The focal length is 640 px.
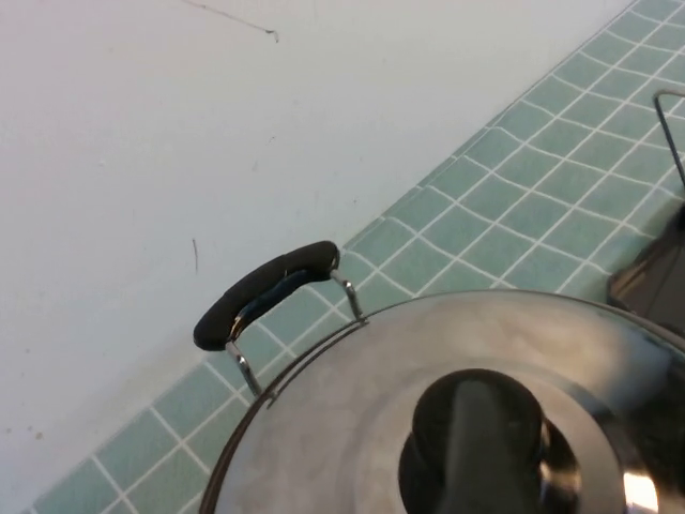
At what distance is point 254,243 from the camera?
0.462 meters

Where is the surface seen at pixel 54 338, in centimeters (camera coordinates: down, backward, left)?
(4.3, -38.8, 16.9)

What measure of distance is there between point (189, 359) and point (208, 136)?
6.60 inches

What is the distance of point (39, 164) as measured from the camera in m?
0.339

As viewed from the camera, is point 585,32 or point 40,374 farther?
point 585,32

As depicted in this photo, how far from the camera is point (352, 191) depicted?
1.654 ft

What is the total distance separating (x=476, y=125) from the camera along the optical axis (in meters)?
0.575

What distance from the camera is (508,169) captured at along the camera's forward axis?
1.945 feet

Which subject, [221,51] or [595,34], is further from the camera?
[595,34]

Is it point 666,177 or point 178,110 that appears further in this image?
point 666,177

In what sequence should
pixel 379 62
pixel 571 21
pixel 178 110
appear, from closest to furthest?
pixel 178 110 → pixel 379 62 → pixel 571 21

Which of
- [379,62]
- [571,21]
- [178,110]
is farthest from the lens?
[571,21]

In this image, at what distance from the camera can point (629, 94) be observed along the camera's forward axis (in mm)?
634

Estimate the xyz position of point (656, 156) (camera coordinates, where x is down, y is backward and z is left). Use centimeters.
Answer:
(-9.5, -56.2, -27.5)

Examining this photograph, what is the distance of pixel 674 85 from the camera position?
0.630 m

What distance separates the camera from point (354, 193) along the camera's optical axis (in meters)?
0.506

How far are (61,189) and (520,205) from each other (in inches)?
14.54

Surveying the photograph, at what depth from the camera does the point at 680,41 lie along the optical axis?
681 mm

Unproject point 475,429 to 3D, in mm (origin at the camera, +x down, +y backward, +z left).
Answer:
(23, -90, -19)

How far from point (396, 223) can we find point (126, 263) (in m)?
0.254

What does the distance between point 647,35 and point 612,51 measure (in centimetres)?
4.7

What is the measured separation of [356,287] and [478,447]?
0.446 meters

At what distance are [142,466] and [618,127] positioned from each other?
0.498 meters
